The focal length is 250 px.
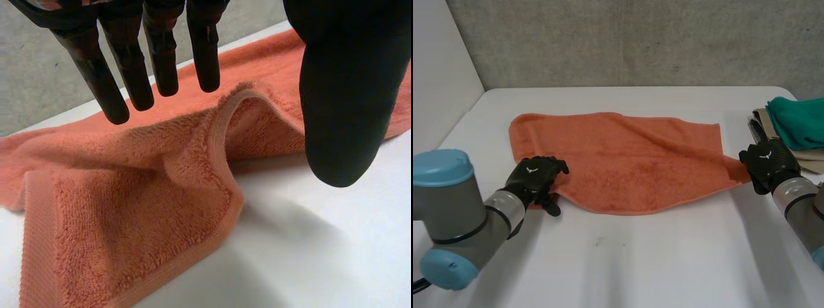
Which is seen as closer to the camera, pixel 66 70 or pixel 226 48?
pixel 66 70

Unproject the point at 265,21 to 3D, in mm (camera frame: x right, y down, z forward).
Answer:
(184, -420, 775)

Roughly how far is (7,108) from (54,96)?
0.09 metres

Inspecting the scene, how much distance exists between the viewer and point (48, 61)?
54.9 centimetres

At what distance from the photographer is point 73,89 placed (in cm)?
59.1

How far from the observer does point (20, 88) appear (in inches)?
21.35

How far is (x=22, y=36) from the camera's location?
0.52 m

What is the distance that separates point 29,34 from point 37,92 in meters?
0.12

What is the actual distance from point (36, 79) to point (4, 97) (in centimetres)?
7.5

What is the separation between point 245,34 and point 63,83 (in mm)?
520

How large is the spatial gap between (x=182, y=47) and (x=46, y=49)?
323mm

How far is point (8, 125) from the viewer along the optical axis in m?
0.55

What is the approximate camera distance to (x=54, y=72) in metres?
0.56

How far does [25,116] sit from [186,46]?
1.404 ft

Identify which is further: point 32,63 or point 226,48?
point 226,48

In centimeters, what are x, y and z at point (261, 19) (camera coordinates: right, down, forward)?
(16.8, -42.1, 76.6)

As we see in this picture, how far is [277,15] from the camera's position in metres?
0.79

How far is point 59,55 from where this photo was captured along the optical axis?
0.56m

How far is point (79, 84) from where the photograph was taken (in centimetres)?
59.3

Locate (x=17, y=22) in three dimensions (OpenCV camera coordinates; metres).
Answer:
(-0.380, -0.271, 0.505)
